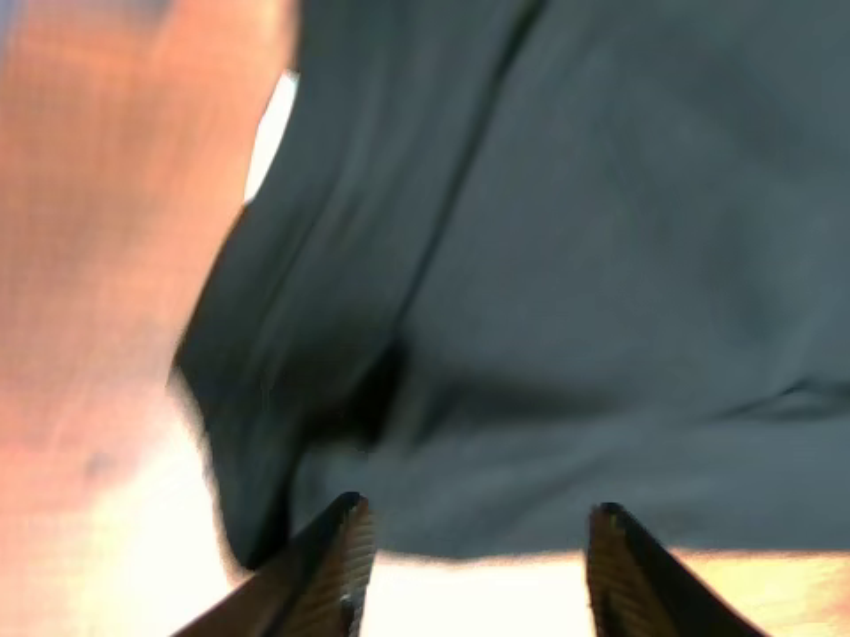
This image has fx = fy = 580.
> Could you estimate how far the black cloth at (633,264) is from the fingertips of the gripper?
Approximately 14.6 centimeters.
